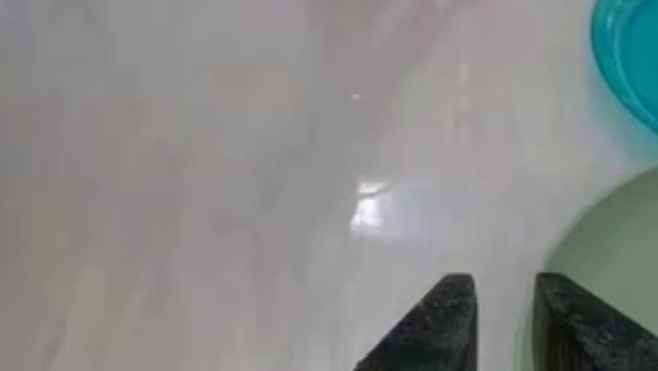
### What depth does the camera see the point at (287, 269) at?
Roughly 315 mm from the viewpoint.

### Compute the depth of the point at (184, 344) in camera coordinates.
It's 305 mm away.

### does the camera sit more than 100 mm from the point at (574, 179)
Yes

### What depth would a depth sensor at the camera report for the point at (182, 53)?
Maybe 395 mm.

